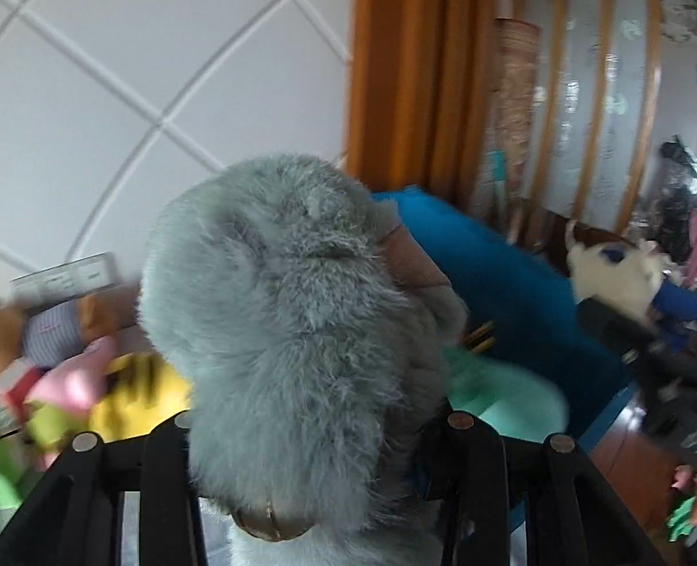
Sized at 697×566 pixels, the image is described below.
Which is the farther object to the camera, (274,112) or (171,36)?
(274,112)

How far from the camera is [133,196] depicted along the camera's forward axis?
0.62m

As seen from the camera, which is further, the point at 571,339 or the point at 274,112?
the point at 274,112

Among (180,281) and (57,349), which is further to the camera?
(57,349)

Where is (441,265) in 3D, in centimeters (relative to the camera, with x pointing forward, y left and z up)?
(65.2, -17.6, 3.1)

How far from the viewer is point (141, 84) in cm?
51.6

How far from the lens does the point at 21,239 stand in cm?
48.6

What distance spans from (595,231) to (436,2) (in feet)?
2.73

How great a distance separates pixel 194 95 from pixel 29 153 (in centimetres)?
36.6

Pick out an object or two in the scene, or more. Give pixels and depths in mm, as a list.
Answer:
- fluffy grey-blue plush toy [287, 352]: 73 mm

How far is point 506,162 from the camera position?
1137 millimetres

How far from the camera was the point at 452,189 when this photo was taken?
1.05 meters

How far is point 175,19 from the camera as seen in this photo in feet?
1.59

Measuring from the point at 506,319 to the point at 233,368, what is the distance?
0.54 metres

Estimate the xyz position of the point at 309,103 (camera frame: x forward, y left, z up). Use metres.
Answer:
(0.768, 0.088, 0.430)

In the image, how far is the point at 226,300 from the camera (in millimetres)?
77

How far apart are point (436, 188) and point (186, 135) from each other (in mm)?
693

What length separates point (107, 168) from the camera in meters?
0.56
